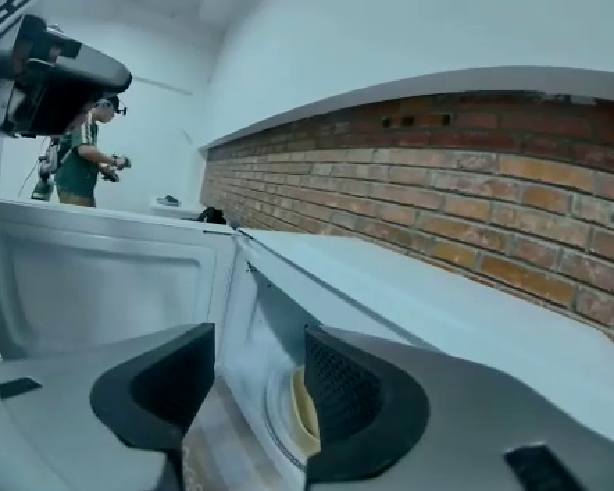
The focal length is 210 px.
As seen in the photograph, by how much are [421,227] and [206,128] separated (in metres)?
2.163

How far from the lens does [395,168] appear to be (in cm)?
62.4

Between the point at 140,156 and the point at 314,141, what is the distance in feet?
7.239

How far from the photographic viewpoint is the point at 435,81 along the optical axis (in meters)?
0.409

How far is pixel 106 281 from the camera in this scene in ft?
0.545

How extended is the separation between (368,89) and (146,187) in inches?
98.74

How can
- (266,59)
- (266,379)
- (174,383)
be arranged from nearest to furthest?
(174,383) → (266,379) → (266,59)

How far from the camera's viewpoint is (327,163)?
2.739 ft

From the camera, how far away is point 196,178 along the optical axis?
2.277 metres

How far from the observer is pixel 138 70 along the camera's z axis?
1441mm

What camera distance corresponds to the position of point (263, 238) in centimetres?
23.1

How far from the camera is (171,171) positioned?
6.813 ft

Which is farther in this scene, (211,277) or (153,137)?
(153,137)

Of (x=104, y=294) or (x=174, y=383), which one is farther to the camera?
(x=104, y=294)

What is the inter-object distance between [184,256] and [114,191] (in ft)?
8.581

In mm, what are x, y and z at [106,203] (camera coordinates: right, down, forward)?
(-2273, -429, 1702)

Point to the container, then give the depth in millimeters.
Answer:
[302, 408], 225 millimeters

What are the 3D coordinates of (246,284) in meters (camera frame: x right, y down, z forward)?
(-0.074, 0.050, 0.255)
